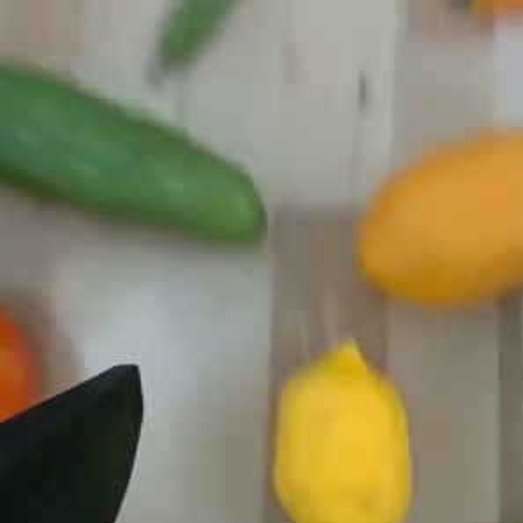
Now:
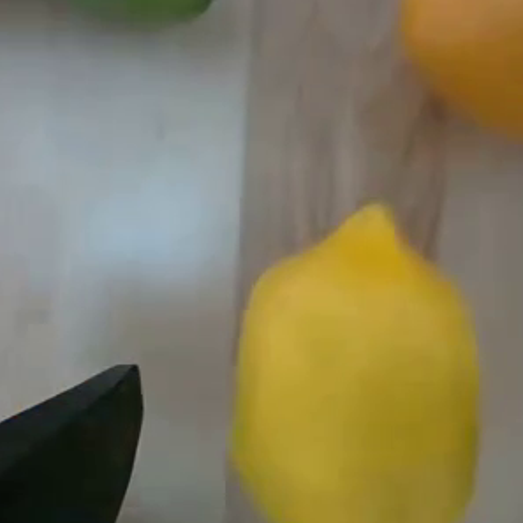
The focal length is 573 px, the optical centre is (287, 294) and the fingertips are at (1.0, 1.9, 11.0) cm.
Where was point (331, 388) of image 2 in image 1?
[329, 442]
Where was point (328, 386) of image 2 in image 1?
[327, 441]
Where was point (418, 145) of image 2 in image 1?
[371, 309]
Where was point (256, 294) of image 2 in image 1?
[286, 389]
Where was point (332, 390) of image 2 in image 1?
[329, 444]
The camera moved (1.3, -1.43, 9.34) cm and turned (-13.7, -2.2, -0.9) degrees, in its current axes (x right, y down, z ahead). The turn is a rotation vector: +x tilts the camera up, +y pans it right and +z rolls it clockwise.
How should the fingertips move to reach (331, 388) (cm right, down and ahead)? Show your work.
Same point in image 1: (329, 442)
Lens distortion: small
Corrected for the turn = (329, 442) rotated by (13.7, 2.2, 0.9) degrees = (348, 303)
Parallax in y = 303 - 388 = -85 px
Pixels from centre = 303 - 294 = 9 px
Depth = (focal length * move down - pixels from centre * move ahead) / parallax = (573 * (-1.43) - 9 * 9.34) / (-85) = (-819.39 - 84.06) / (-85) = -903.45 / (-85) = 10.6 cm
Right of the camera = (x - centre x) * depth / focal length = (331 - 287) * 10.6 / 573 = 0.8 cm
Down from the camera = (y - centre y) * depth / focal length = (388 - 294) * 10.6 / 573 = 1.7 cm
From the fingertips = (right, down, depth) - fingertips = (0.8, 1.7, 10.6) - (1.0, 1.9, 11.0) = (-0.2, -0.2, -0.4) cm
Between the fingers? yes
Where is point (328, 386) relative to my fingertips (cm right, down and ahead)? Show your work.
Same point in image 1: (327, 441)
Lens distortion: small
Corrected for the turn = (327, 441) rotated by (13.7, 2.2, 0.9) degrees = (346, 302)
Parallax in y = 302 - 386 = -84 px
Pixels from centre = 302 - 294 = 8 px
Depth = (focal length * move down - pixels from centre * move ahead) / parallax = (573 * (-1.43) - 8 * 9.34) / (-84) = (-819.39 - 74.72) / (-84) = -894.11 / (-84) = 10.6 cm
Right of the camera = (x - centre x) * depth / focal length = (328 - 287) * 10.6 / 573 = 0.8 cm
Down from the camera = (y - centre y) * depth / focal length = (386 - 294) * 10.6 / 573 = 1.7 cm
From the fingertips = (right, down, depth) - fingertips = (0.8, 1.7, 10.6) - (1.0, 1.9, 11.0) = (-0.2, -0.2, -0.4) cm
Between the fingers? yes
